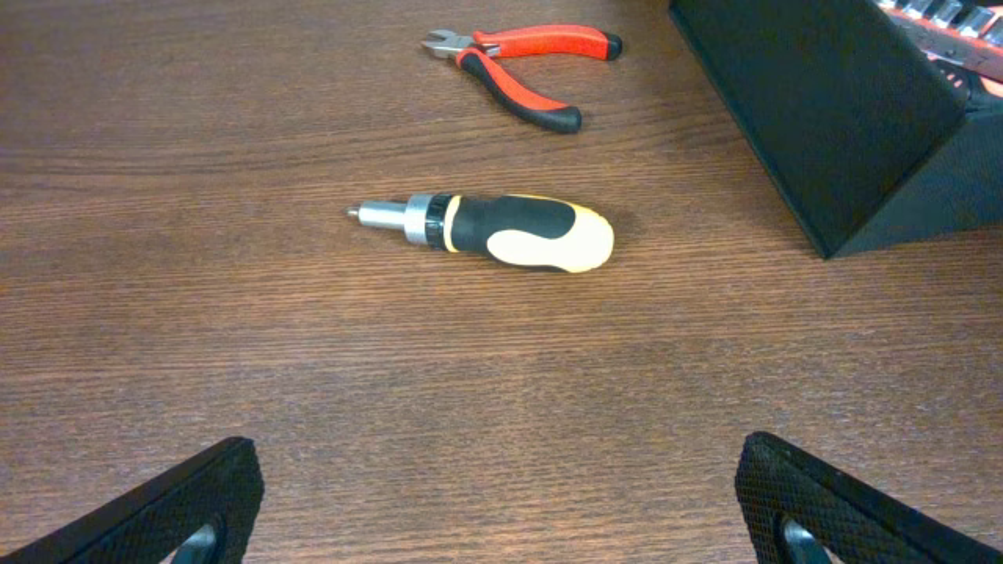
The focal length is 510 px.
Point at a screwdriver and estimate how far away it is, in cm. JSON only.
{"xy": [535, 232], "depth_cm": 19.7}
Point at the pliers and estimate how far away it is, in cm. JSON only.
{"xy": [538, 39], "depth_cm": 28.0}
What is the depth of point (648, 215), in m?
0.233
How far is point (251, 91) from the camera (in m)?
0.289
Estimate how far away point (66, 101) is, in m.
0.294
